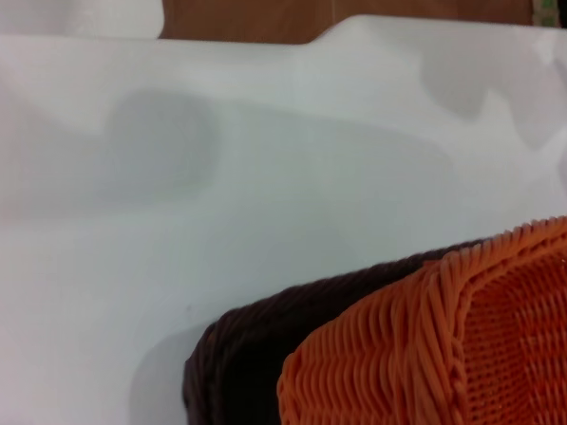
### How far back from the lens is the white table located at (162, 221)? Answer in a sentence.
Looking through the camera, the white table located at (162, 221) is about 373 millimeters away.

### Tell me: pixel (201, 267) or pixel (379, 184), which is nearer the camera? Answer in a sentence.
Between pixel (201, 267) and pixel (379, 184), the one that comes first in depth is pixel (201, 267).

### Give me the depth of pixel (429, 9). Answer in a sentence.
From where the picture was taken, pixel (429, 9) is about 1320 millimeters away.

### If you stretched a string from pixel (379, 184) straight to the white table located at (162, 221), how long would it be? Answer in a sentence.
The 3D distance between pixel (379, 184) and the white table located at (162, 221) comes to 179 millimeters.

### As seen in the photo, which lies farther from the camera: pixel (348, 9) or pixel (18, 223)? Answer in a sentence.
In terms of distance to the camera, between pixel (348, 9) and pixel (18, 223) the larger belongs to pixel (348, 9).

